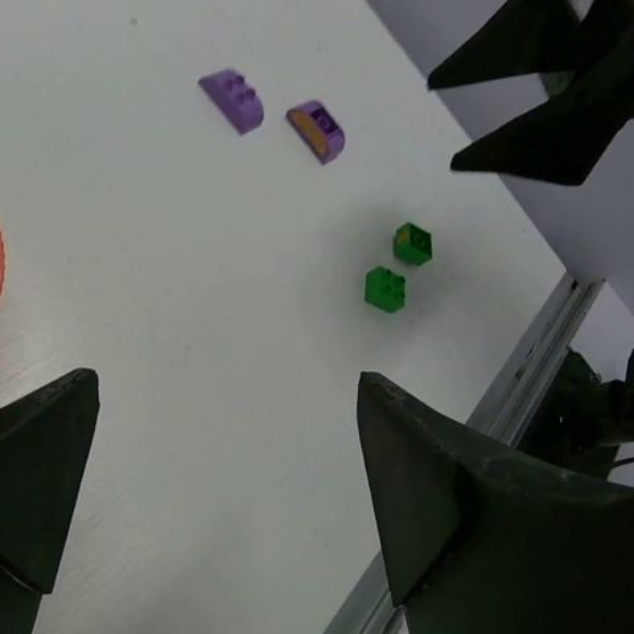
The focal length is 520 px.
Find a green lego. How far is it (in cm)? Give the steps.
Pixel: (383, 284)
Edges: (385, 268), (385, 311)
Size in the image = 311 - 268 = 43 px
Real size ≈ 3.9 cm
Distance = focal length · real size / size in the image = 520 · 3.9 / 43 = 47.2 cm
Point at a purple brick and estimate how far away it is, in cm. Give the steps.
Pixel: (237, 99)
Edges: (215, 73), (258, 126)
Size in the image = √((258 - 215)² + (126 - 73)²) = 68 px
Real size ≈ 6.0 cm
Distance = focal length · real size / size in the image = 520 · 6.0 / 68 = 45.9 cm
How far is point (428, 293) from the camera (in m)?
0.531
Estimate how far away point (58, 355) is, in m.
0.327
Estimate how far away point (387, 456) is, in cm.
11.4
